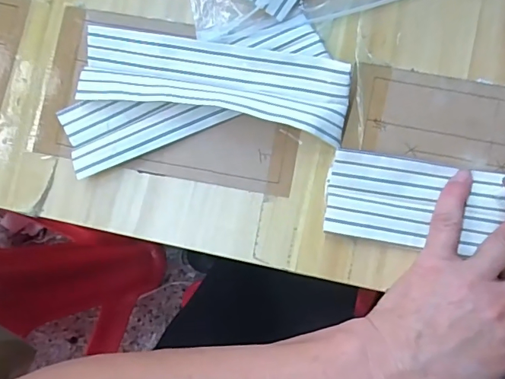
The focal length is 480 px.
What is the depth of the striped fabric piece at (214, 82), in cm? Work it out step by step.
Edges: (87, 57), (347, 105)
Real size ≈ 16.7 cm
Apparent size = √((347 − 87)² + (105 − 57)²) = 264 px
Depth = focal length × real size / apparent size = 480 × 16.7 / 264 = 30.4 cm
